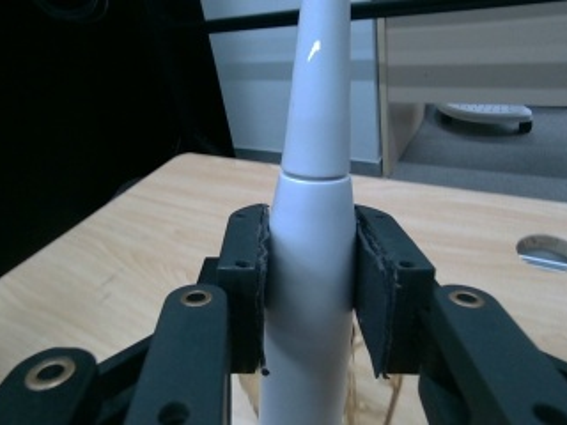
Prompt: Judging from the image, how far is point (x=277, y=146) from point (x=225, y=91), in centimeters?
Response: 33.2 cm

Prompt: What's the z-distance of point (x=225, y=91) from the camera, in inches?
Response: 67.0 in

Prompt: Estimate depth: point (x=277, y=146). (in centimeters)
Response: 173.7 cm

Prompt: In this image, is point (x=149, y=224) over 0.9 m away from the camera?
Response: no

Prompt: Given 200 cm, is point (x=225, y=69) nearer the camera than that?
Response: yes

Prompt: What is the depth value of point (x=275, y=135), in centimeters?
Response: 170.6 cm

